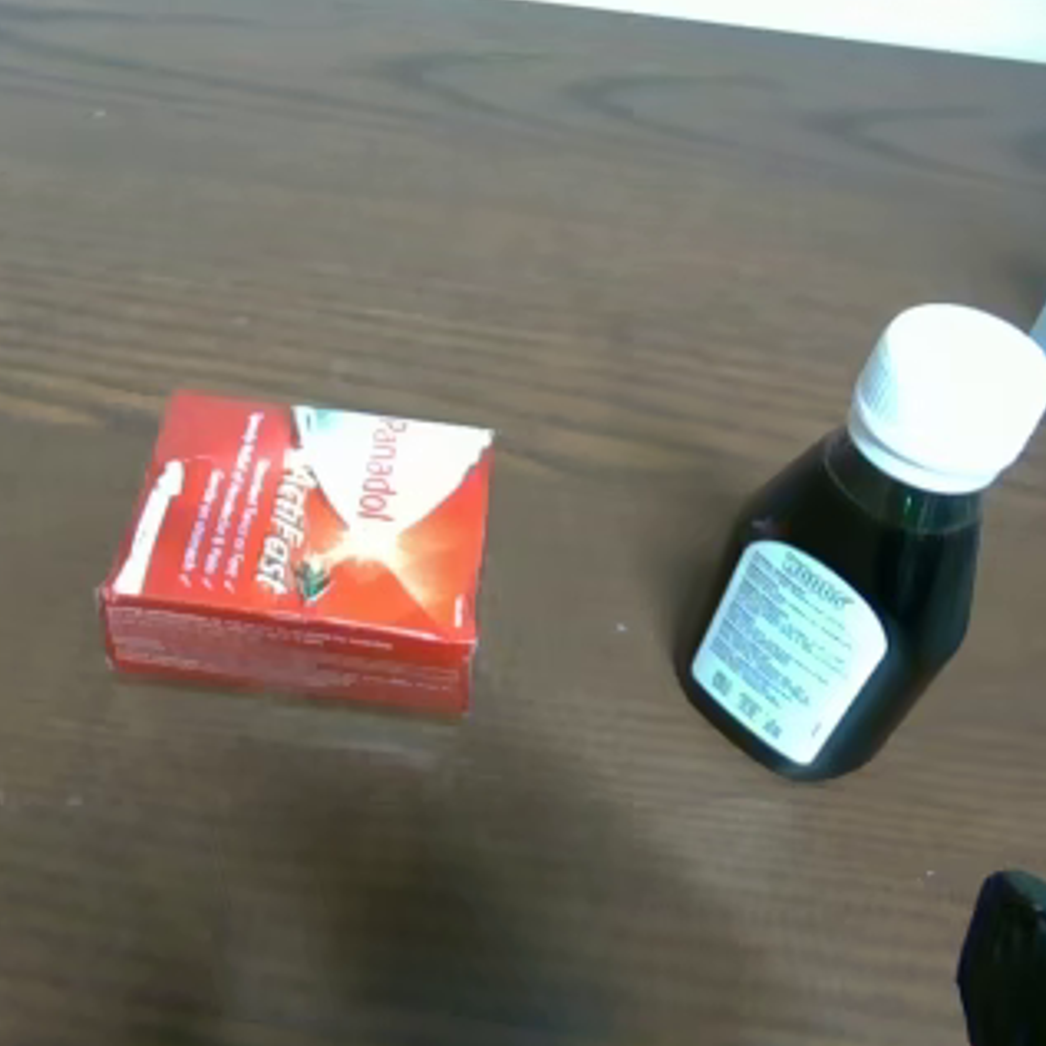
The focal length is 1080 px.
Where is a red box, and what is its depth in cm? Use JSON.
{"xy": [295, 585], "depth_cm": 24.2}
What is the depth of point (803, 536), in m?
0.21
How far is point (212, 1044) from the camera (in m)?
0.20
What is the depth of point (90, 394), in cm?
32.3
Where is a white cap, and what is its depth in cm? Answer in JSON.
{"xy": [955, 391], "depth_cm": 18.3}
